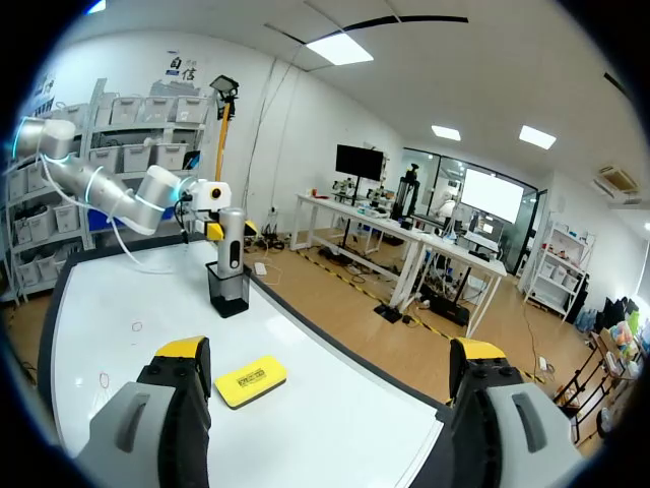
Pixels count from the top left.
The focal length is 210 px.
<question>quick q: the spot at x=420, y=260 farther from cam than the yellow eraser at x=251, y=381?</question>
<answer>yes</answer>
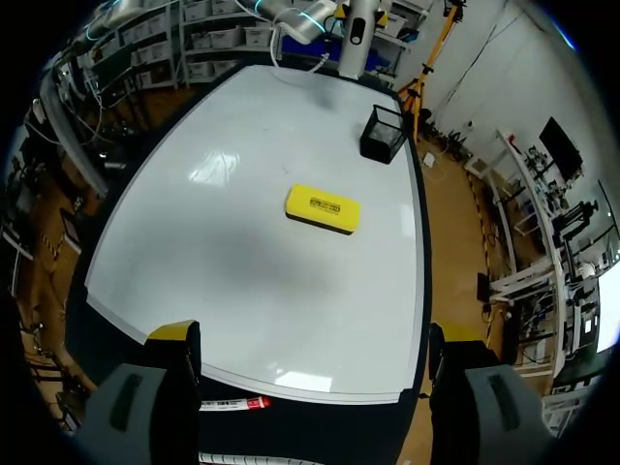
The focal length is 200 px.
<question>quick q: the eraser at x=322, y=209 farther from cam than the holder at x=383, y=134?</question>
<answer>no</answer>
